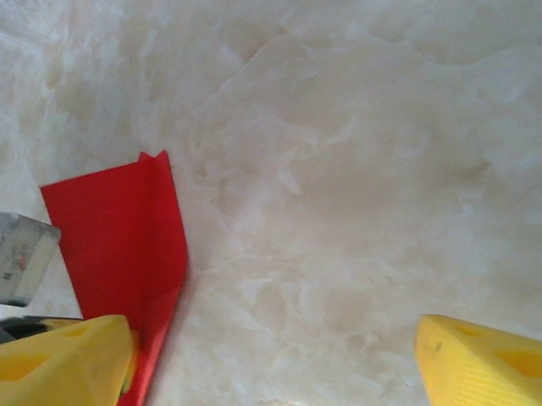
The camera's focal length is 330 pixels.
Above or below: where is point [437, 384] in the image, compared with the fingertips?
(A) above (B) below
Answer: B
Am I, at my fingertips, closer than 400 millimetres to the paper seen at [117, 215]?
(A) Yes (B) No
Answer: A
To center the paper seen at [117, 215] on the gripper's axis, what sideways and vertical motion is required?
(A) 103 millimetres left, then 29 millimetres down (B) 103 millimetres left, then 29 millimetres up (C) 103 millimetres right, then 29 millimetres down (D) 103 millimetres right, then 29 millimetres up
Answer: A
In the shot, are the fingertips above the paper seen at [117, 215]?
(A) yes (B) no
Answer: B
